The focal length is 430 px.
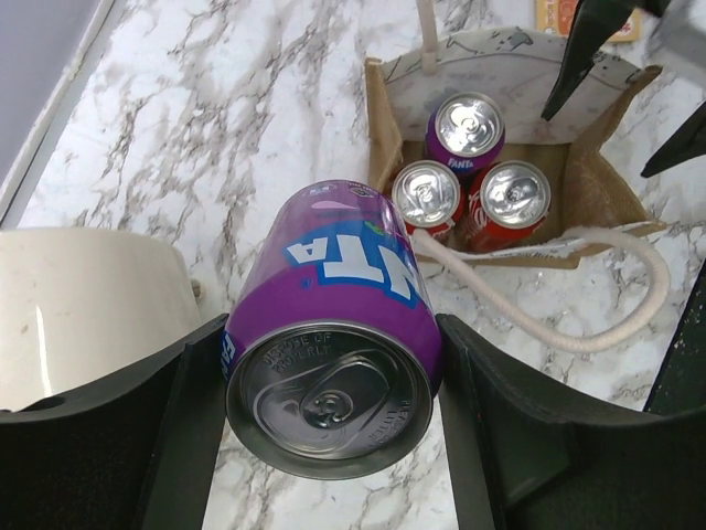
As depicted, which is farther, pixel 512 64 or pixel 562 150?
pixel 562 150

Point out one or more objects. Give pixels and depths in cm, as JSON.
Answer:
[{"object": "can", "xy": [331, 331], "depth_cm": 10.5}, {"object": "tan bag", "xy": [601, 182], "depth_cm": 31.4}]

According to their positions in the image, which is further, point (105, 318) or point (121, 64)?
point (121, 64)

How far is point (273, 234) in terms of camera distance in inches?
6.27

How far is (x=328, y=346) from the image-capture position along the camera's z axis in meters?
0.11

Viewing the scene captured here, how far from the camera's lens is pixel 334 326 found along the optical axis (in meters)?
0.10

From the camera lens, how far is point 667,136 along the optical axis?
0.44 m

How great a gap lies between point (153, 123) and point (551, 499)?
21.45 inches

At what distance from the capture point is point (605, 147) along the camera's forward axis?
1.467 feet

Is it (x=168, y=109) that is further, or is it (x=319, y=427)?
(x=168, y=109)

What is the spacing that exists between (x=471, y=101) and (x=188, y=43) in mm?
351

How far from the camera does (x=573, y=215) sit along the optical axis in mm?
403

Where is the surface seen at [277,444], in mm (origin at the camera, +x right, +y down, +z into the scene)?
(-22, 47, 118)

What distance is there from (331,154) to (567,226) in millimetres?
253

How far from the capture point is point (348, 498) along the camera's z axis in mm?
439

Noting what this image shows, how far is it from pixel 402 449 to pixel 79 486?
0.267 ft

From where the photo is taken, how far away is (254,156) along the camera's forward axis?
18.89 inches

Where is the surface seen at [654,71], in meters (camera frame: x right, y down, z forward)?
(0.202, -0.135, 0.291)
